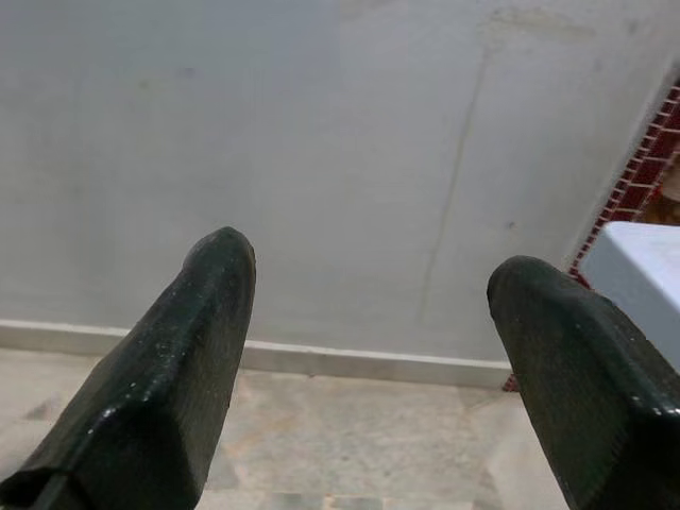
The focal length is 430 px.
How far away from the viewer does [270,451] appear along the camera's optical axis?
34.99 inches

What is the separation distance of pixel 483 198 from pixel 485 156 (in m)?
0.083

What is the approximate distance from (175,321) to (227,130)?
2.524 feet

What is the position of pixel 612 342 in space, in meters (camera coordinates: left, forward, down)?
(-0.041, 0.064, 0.014)

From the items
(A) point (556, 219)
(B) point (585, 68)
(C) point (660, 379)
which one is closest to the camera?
(C) point (660, 379)

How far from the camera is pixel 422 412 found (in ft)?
3.312

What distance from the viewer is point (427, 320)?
0.984 meters

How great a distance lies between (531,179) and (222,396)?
33.33 inches

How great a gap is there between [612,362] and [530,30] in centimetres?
76.7

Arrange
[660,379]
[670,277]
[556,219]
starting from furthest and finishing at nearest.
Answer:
[556,219] → [670,277] → [660,379]

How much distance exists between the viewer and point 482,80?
72.2cm

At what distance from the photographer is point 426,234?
86.4 centimetres

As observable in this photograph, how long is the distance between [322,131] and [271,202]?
0.555 ft

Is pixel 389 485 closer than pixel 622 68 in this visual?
No

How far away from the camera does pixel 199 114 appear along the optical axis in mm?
772

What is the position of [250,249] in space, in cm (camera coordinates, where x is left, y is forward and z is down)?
(2.1, 9.9, 0.0)

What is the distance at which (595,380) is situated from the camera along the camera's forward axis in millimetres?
64

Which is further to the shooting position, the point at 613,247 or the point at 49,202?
the point at 49,202

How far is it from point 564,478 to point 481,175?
79.1cm

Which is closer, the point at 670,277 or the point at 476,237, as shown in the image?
the point at 670,277

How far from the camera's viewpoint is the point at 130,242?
0.865 meters

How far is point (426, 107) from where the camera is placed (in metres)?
0.745

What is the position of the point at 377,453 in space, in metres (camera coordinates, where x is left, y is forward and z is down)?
(-0.082, 0.915, 0.440)
